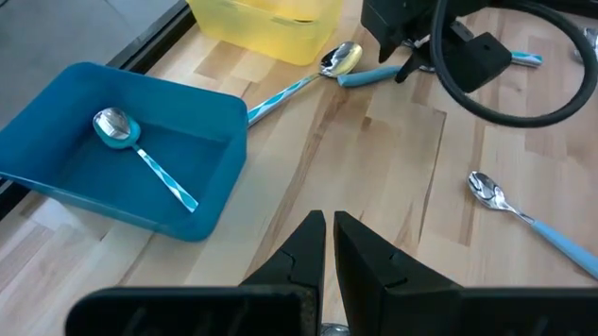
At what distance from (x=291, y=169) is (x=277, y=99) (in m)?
0.086

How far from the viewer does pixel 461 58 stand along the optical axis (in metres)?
0.273

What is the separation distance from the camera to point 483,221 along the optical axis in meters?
0.285

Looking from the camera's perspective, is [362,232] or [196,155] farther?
[196,155]

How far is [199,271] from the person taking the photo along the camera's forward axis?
0.849 feet

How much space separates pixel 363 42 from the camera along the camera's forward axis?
0.418m

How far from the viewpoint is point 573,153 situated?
1.071 ft

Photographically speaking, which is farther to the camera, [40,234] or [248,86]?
[248,86]

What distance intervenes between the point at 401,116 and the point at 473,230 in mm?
144

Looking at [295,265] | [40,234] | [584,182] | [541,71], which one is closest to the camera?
[295,265]

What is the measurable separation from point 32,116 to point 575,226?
1.651 feet

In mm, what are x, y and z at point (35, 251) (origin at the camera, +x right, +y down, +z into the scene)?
(-230, 73, 265)

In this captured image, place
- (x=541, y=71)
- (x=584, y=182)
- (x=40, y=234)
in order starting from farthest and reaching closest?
1. (x=541, y=71)
2. (x=584, y=182)
3. (x=40, y=234)

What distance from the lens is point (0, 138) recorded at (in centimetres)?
24.7

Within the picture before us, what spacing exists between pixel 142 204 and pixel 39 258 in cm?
9.2

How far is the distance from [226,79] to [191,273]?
0.757ft

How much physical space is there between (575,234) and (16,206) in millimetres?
523

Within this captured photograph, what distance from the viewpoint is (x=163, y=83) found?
28.2 centimetres

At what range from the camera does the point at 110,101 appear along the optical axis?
324 millimetres

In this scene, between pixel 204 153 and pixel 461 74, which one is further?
pixel 204 153

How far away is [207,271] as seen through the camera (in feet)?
0.849

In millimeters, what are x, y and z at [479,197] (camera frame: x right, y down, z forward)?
(173, 29, 290)

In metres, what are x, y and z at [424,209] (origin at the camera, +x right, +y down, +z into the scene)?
(0.120, 0.039, 0.291)
